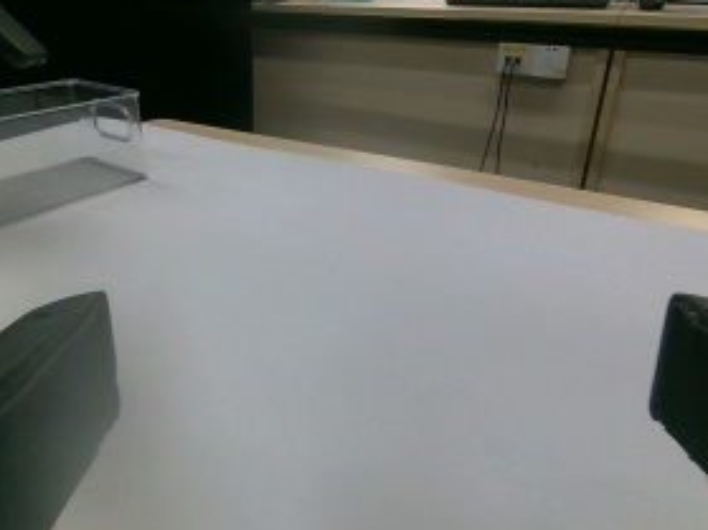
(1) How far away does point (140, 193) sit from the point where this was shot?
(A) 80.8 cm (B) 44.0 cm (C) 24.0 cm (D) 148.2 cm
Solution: B
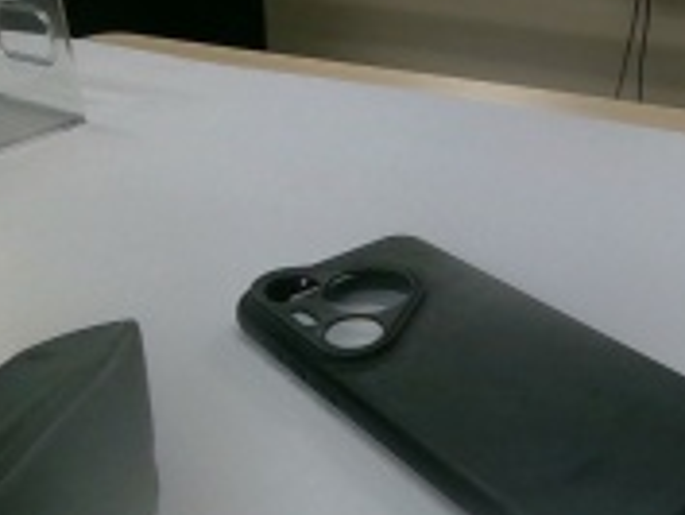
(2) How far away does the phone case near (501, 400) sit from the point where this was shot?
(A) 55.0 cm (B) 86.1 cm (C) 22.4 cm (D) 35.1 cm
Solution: C
